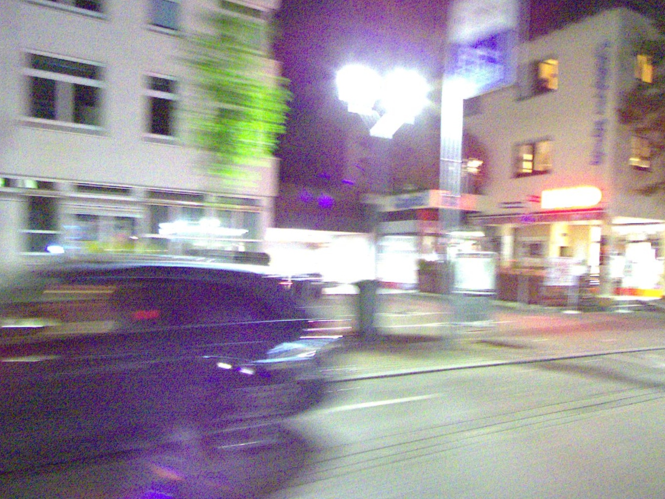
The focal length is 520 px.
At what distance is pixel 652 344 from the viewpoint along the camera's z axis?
1064cm

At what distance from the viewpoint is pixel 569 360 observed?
8529 mm

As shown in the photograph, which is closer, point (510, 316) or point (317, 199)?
point (510, 316)

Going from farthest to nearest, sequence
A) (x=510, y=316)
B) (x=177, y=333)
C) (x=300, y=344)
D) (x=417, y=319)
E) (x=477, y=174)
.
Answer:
(x=477, y=174) > (x=510, y=316) > (x=417, y=319) > (x=300, y=344) > (x=177, y=333)

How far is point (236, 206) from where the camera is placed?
20396 millimetres

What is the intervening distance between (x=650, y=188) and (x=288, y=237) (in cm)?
1638

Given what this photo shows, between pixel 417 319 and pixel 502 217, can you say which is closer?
pixel 417 319

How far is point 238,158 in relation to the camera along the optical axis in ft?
22.0

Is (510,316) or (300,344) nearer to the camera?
(300,344)

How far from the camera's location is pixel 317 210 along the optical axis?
73.8ft

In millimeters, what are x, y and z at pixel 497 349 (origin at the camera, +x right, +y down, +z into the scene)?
(2740, 1622, 8866)

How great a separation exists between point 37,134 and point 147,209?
4351 mm

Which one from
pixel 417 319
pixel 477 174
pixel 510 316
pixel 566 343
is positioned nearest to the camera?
pixel 566 343

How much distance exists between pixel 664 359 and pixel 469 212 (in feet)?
48.4

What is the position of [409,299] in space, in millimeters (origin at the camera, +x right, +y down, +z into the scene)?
(2573, 1613, 17699)

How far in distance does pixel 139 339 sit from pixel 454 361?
5.38 metres

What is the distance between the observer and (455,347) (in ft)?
29.1

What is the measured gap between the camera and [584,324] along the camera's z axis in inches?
520

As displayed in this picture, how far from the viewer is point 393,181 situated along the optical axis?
2327cm

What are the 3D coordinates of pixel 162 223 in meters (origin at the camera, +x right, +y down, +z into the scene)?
(-7.03, -1.02, 20.78)

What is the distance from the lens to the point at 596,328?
12491mm

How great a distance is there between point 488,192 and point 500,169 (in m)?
1.06

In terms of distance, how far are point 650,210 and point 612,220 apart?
264 centimetres
